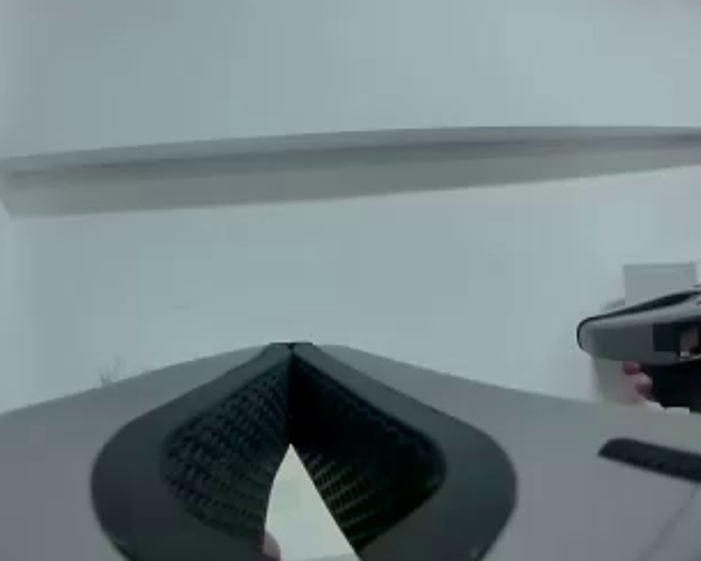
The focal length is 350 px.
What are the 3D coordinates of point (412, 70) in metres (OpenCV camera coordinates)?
(0.200, -0.586, 0.873)

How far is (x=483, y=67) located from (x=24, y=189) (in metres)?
1.528

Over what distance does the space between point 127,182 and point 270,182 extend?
43.8 cm

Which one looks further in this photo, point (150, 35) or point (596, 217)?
point (596, 217)

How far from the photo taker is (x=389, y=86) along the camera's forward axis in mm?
860

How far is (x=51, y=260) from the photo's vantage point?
0.823 meters

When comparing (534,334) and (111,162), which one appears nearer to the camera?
(111,162)

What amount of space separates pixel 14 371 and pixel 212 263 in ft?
2.417

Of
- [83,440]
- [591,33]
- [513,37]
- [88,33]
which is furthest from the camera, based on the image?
[591,33]

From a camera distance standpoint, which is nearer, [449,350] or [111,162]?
[111,162]

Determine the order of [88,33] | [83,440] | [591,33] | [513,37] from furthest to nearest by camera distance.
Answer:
[591,33] → [513,37] → [88,33] → [83,440]

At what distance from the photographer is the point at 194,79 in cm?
73.5

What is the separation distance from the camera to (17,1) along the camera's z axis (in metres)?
0.550

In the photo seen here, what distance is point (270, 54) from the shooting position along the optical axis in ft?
2.544

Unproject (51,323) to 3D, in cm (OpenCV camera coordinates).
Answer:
(-86.3, 18.9, 83.5)

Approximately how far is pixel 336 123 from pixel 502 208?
0.660 metres

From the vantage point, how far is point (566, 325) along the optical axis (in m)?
1.232

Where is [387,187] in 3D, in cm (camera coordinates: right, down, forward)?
(11.9, -28.1, 105.3)

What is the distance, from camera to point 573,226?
4.047 feet

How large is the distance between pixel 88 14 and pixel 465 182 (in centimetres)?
133.5

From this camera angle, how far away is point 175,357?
93.0 centimetres

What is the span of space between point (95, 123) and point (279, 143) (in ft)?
1.681

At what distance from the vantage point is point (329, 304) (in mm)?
1026
